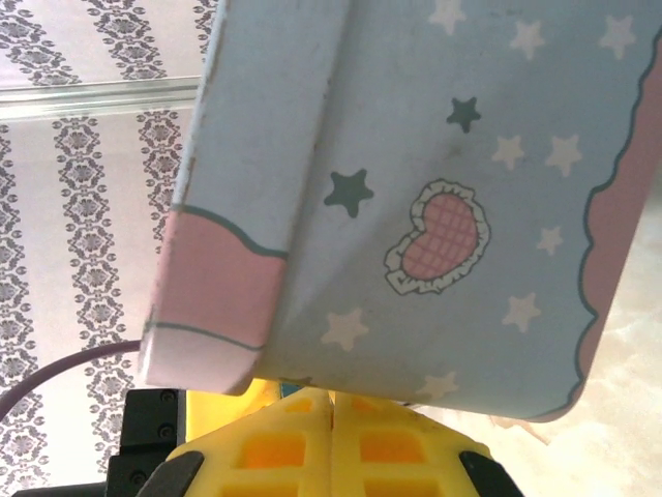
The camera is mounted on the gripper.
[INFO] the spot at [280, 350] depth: 6.5 cm
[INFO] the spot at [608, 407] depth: 12.2 cm
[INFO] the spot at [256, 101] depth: 5.5 cm
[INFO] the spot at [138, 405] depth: 16.6 cm
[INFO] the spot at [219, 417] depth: 11.4 cm
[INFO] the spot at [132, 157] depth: 70.7 cm
